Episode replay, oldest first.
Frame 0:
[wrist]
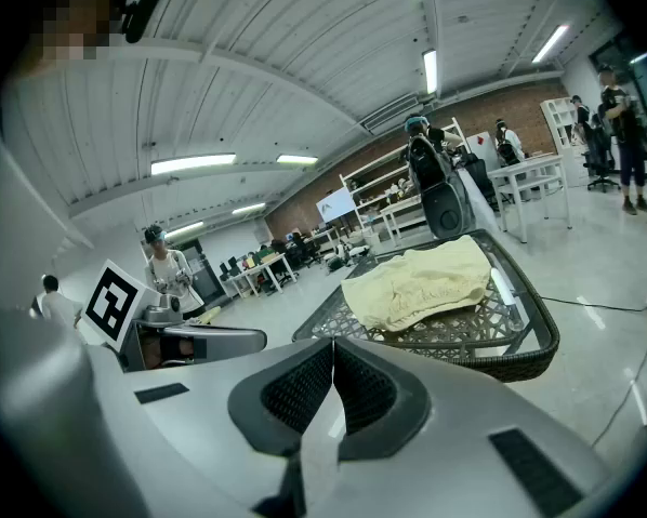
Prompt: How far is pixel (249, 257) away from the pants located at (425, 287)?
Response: Approximately 379 centimeters.

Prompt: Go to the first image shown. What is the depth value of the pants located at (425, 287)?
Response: Roughly 38 centimeters.

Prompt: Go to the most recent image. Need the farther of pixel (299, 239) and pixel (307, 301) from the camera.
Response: pixel (299, 239)

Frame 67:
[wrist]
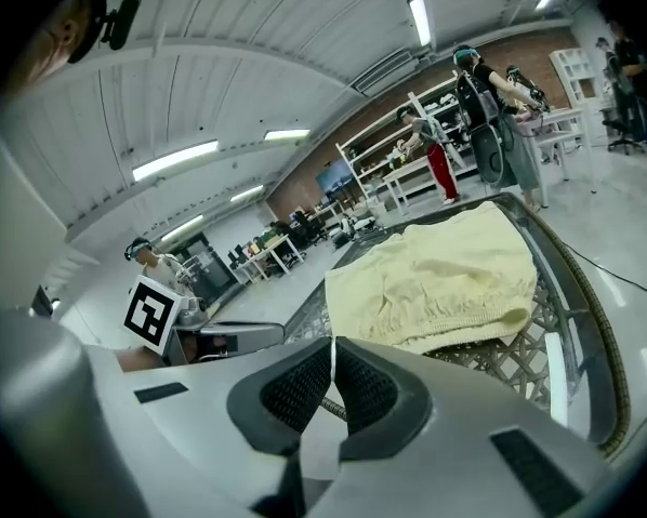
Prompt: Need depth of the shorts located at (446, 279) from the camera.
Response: Around 23 centimeters.

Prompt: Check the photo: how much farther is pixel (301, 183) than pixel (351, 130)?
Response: Looks like 176 centimeters.

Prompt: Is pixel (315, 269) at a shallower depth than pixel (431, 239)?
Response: no

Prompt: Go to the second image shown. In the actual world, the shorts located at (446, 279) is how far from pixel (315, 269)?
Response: Straight line: 271 centimeters.

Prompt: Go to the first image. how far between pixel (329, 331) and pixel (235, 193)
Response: 491 centimeters

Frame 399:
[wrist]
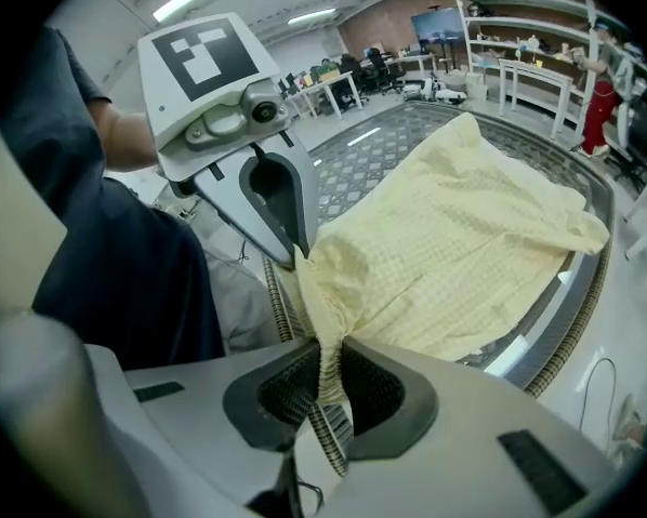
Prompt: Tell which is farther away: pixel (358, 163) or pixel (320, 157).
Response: Pixel (320, 157) is further.

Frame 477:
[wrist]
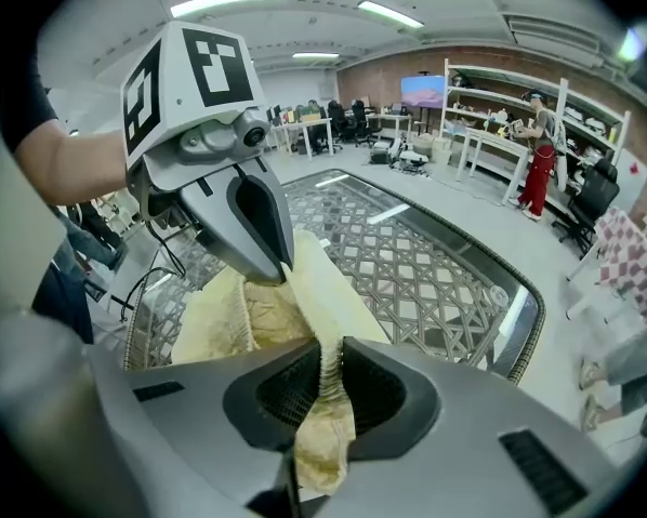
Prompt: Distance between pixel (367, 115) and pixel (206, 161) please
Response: Around 517 centimeters.

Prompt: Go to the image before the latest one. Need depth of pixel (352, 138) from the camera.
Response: 39 centimeters.

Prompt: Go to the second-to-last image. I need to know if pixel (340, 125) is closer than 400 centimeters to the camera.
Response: yes

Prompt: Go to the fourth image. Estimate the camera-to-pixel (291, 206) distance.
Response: Estimated at 39 centimeters.

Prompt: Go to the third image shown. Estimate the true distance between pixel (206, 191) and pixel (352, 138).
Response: Straight line: 44 centimeters.

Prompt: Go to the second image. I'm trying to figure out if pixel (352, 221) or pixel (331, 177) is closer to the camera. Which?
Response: Pixel (352, 221).

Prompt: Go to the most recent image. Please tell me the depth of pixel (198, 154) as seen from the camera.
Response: The camera is 8 centimeters from pixel (198, 154).

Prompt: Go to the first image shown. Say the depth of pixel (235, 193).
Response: Somewhere near 414 centimeters.

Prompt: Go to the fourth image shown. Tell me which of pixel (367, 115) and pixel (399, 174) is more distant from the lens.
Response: Pixel (367, 115) is the farther one.

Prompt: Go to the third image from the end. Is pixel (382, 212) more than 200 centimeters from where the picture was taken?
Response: yes

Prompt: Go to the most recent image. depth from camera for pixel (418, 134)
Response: Close to 292 centimeters.

